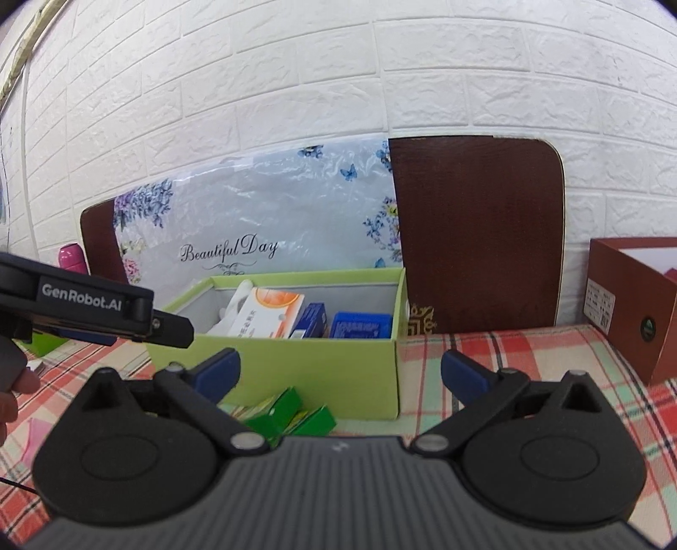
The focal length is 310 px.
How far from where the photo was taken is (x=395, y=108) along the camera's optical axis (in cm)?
34.0

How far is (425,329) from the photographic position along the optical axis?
39.6cm

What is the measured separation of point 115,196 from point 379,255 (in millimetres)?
485

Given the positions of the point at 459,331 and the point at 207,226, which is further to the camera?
the point at 207,226

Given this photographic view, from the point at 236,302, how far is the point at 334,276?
13.5cm

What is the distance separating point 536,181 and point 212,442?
1.273 ft

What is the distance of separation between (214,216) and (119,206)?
230mm

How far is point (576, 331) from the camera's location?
30.9 centimetres

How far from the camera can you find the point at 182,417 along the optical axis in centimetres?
6.7

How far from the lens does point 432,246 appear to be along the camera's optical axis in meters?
0.361

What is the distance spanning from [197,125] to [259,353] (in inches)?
13.99

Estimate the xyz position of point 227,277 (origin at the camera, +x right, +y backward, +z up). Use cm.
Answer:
(-16.1, -43.1, -0.4)

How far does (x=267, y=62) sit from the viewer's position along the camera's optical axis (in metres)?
0.350

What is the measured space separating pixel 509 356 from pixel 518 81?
33.1cm

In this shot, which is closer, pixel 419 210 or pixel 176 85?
pixel 419 210

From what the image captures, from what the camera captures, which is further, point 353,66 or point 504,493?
point 353,66

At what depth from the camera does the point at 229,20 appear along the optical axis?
1.095 feet

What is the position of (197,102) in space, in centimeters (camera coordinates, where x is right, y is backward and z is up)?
(-21.3, -38.8, 26.1)

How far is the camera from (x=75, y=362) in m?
0.391

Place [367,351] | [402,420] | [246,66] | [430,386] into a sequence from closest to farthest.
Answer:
[367,351]
[402,420]
[430,386]
[246,66]

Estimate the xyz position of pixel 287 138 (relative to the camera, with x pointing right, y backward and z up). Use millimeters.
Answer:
(-68, -381, 179)

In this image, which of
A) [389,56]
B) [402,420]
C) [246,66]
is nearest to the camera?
[402,420]

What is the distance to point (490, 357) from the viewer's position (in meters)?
0.308
